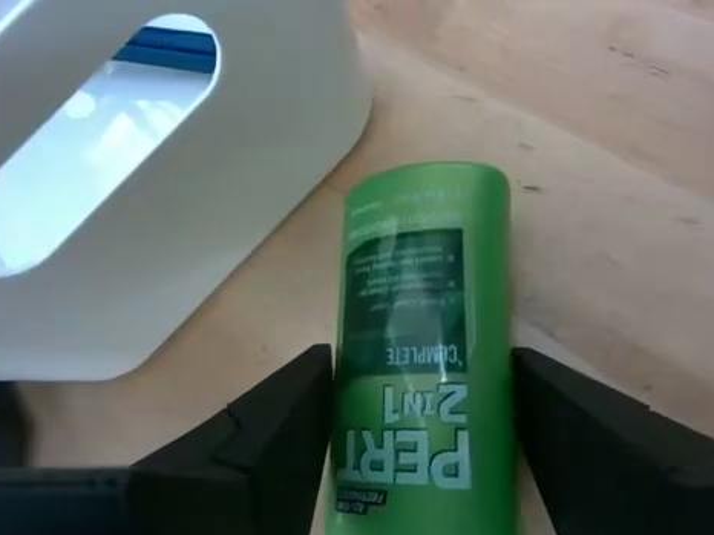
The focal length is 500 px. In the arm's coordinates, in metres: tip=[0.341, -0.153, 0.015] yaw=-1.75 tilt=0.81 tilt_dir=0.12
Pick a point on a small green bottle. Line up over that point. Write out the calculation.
Small green bottle: at (420, 293)
Going straight down, the gripper lands at: (424, 367)
Gap right in the image ≈ 0.004 m
Gap up in the image ≈ 0.010 m
Image right, in the arm's axes = (cos(yaw), sin(yaw)) = (cos(-1.75), sin(-1.75)) = (-0.178, -0.984)
Image up, in the arm's axes = (-sin(yaw), cos(yaw)) = (0.984, -0.178)
Move = gap right × image right + gap up × image up = 0.004 × (-0.178, -0.984) + 0.010 × (0.984, -0.178) = (0.009, -0.006) m
Goal = tip + move = (0.341, -0.153) + (0.009, -0.006) = (0.350, -0.159) m
Distance to move = √(0.009² + (-0.006)²) = 0.011 m
Already lined up (within 0.02 m)? 0.011 < 0.02, so yes
